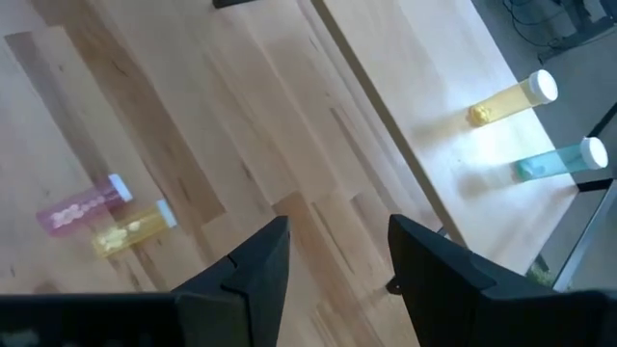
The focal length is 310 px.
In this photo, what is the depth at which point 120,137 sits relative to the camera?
0.948 feet

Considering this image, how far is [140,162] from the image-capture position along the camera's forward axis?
0.956 ft

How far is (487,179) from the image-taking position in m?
0.28

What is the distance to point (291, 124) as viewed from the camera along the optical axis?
0.37 meters

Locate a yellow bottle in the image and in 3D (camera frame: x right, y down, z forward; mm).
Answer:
[134, 229], at (-160, 50, 275)

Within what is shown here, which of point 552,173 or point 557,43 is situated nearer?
point 552,173

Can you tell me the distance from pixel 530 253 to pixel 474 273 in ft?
0.93

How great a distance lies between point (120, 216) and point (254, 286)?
10.44 inches

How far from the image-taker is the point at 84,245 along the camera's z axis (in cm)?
25.8

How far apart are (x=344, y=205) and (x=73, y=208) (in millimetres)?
268

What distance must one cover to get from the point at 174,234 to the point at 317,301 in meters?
0.16

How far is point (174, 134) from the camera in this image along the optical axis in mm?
311

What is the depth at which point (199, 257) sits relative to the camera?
0.29 meters

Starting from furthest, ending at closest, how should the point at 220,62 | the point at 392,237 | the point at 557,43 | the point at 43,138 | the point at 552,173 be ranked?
the point at 557,43
the point at 220,62
the point at 552,173
the point at 43,138
the point at 392,237

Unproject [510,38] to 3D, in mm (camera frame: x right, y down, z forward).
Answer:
(1489, -1033, 2357)

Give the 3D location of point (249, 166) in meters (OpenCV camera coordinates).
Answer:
(-0.071, -0.008, 0.338)

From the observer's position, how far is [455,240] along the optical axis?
255 mm

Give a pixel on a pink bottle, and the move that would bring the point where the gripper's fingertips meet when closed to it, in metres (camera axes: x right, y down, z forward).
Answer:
[83,204], offset (-0.208, 0.008, 0.154)

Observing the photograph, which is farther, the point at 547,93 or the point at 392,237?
the point at 547,93
